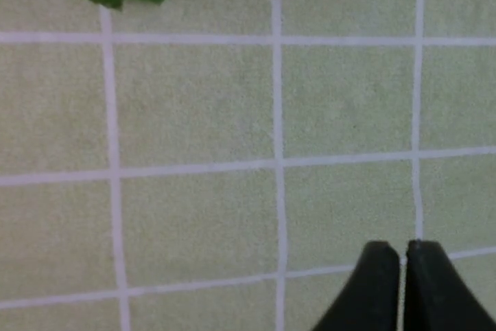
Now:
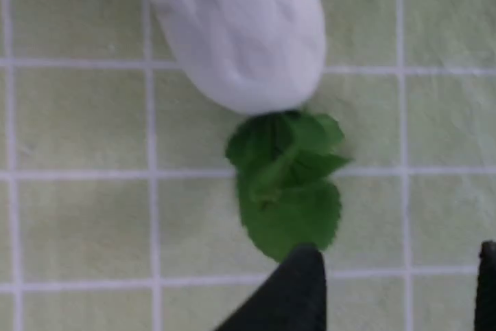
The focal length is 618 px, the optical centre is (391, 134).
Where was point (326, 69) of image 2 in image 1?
out of view
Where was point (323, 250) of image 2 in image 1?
[158, 4]
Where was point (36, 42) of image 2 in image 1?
out of view
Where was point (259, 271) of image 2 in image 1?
[67, 30]
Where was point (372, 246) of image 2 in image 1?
[229, 4]
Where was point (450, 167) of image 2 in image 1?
out of view
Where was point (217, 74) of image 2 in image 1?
out of view
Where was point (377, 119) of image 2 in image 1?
out of view
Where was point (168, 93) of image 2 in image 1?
out of view
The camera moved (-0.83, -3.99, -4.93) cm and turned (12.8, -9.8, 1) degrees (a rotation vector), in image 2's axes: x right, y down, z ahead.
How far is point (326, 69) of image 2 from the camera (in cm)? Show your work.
Match in image 1: out of view, so can't triangulate
Depth by eye ≈ 24.3 cm
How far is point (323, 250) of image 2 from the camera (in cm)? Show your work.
Match in image 1: (158, 4)
Lens distortion: small
Without the rotation = (158, 4) rotated by (-12.8, 9.8, -1) degrees = (275, 150)
Disparity in y = 150 - 250 = -100 px
Pixels from centre = 150 - 134 = 16 px
Depth = (focal length × move down - pixels from centre × move ahead) / disparity = (618 × (-3.99) - 16 × (-4.93)) / (-100) = (-2465.82 - (-78.88)) / (-100) = -2386.94 / (-100) = 23.9 cm
